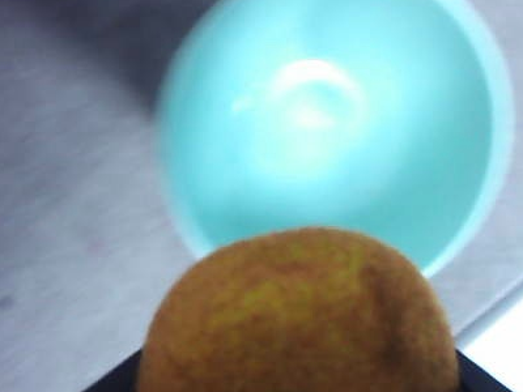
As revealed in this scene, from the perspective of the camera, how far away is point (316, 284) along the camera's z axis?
3.42 inches

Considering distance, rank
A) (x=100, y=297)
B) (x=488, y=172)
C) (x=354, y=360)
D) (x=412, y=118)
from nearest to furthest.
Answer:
(x=354, y=360), (x=488, y=172), (x=412, y=118), (x=100, y=297)

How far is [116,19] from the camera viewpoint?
0.244 m

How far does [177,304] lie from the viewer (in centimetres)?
9.0

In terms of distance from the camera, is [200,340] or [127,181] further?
[127,181]

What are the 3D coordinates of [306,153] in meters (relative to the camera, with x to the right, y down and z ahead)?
(0.020, -0.019, 0.259)

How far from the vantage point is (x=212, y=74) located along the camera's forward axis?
22.4 cm

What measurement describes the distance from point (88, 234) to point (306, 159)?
99 mm

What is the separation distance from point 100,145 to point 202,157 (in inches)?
1.92

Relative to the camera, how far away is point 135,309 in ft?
0.876

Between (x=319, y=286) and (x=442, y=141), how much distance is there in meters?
0.164

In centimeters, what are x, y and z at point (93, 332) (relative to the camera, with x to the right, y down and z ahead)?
(-7.4, 6.1, 26.7)

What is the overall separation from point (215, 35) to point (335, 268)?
0.140 metres

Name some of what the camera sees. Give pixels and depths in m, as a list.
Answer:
- yellow-brown fruit (298, 383): 0.081 m
- bowl (332, 112): 0.256 m

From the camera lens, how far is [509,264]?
0.913 feet

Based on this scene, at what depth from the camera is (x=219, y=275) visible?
0.090 metres

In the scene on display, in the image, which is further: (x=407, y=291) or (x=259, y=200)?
(x=259, y=200)

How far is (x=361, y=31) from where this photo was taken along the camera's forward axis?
0.231 meters
